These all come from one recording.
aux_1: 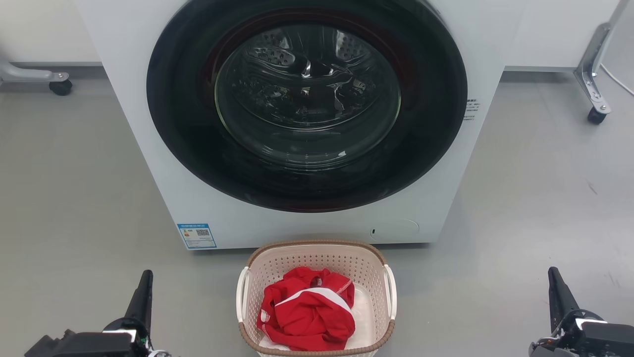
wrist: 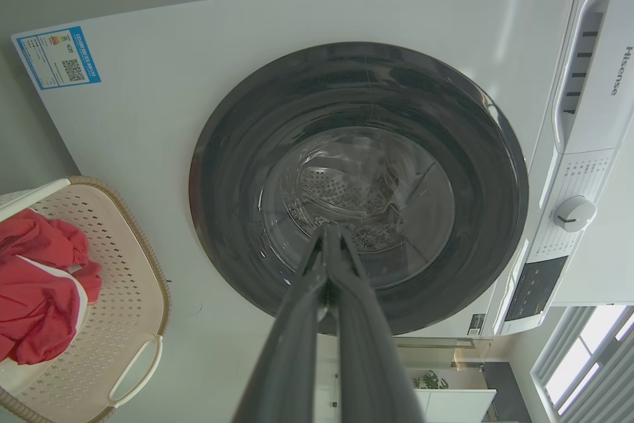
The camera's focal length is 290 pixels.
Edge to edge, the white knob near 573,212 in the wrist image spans 0.05 m.
